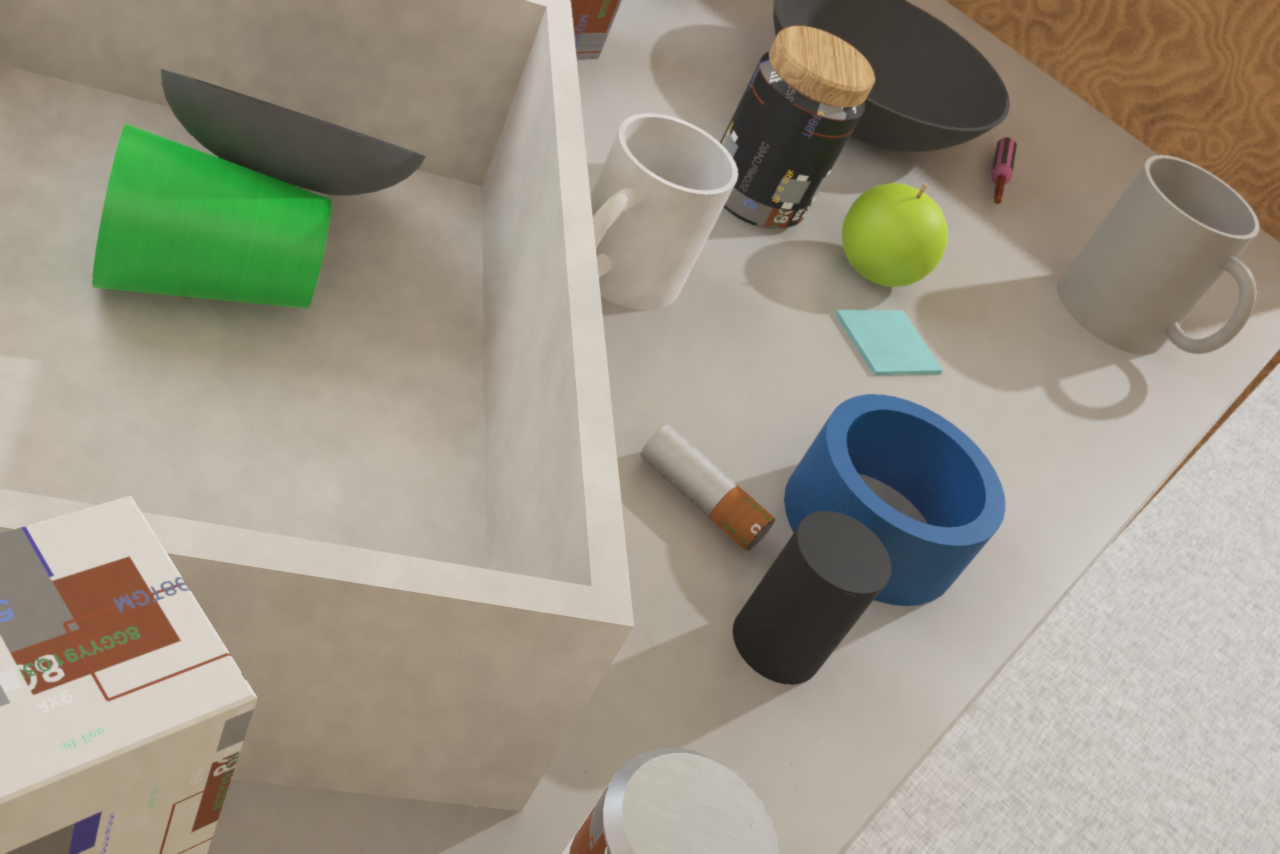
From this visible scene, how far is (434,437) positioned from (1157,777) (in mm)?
1707

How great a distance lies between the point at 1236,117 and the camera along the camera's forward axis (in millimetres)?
1131

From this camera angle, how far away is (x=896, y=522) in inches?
25.40

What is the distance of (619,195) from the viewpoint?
0.705 metres

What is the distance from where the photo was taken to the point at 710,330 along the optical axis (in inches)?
30.61

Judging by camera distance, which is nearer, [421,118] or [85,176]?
[85,176]

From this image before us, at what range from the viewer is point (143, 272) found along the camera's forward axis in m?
0.597

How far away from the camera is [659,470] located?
0.673 metres

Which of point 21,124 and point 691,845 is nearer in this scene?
point 691,845

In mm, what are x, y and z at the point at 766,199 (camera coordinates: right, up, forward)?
(77, 139, 849)

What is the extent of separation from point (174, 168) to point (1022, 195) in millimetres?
656

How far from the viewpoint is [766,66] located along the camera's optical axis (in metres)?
0.820

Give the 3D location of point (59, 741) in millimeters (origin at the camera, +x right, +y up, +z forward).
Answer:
(-105, -57, 253)

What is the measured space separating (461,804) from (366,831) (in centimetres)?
3.8

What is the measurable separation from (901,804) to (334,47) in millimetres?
1395

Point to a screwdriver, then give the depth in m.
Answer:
[1003, 165], 1.023 m

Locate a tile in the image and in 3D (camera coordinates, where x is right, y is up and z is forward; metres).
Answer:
(888, 342), at (0.148, 0.050, 0.828)

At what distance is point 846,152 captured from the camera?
98.0 centimetres
